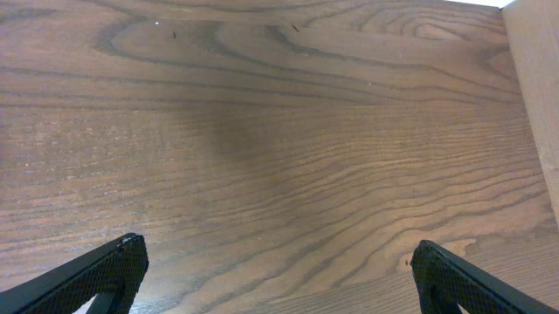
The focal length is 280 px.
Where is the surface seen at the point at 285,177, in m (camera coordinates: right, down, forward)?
(0.008, 0.022, 0.289)

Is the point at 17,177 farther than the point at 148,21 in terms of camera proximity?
No

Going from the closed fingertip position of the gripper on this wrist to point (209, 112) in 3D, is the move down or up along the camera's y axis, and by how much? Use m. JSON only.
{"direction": "up", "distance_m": 0.078}

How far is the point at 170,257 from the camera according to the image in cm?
24.5

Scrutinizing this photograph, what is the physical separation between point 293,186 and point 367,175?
0.089m

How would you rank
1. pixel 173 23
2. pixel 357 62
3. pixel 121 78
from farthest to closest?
pixel 357 62 → pixel 173 23 → pixel 121 78

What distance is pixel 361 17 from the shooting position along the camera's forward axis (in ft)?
1.171

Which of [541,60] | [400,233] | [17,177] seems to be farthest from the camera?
[541,60]

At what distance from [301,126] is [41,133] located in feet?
0.769

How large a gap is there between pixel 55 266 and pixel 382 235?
0.996 ft

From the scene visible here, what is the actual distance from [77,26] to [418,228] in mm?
408

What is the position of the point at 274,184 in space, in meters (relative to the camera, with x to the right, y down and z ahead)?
(-0.002, 0.029, 0.285)

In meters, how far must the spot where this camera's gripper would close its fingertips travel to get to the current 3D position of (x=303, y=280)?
0.203

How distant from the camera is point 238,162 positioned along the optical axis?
27.8 centimetres

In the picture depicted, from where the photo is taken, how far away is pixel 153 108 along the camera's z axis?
263mm

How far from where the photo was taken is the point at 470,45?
41.0cm

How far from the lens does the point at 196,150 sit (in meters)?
0.268

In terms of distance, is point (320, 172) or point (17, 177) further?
point (320, 172)

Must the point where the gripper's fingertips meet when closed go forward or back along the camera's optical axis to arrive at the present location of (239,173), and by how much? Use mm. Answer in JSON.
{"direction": "forward", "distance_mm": 182}

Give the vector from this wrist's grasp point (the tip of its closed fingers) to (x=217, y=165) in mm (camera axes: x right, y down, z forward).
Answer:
(-57, -26, 177)

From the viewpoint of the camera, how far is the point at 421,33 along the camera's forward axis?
0.384m

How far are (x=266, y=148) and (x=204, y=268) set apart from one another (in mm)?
126

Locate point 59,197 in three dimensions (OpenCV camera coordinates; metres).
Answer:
(-0.178, 0.034, 0.230)

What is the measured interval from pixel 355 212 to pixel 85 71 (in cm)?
29.5

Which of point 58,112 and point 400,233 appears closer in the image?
point 58,112

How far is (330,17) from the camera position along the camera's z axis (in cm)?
34.3

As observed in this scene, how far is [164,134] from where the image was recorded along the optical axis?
0.262m
